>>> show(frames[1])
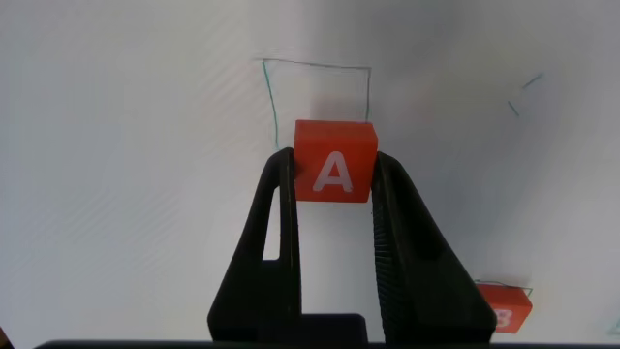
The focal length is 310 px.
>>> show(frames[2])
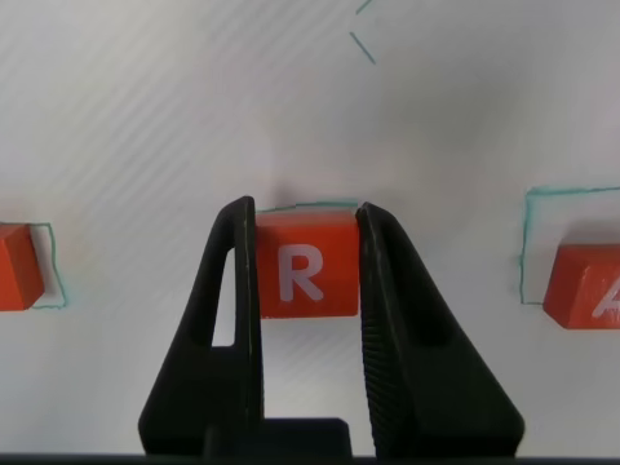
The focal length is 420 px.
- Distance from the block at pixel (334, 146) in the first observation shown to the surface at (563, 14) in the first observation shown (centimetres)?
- Approximately 10.9 centimeters
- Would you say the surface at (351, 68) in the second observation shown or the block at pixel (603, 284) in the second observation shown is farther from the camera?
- The block at pixel (603, 284) in the second observation shown
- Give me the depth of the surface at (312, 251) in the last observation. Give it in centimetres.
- Approximately 12.1 centimeters
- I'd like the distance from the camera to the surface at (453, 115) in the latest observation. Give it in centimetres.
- Approximately 14.7 centimeters
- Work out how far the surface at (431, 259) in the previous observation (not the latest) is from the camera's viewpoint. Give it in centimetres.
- Approximately 8.1 centimeters
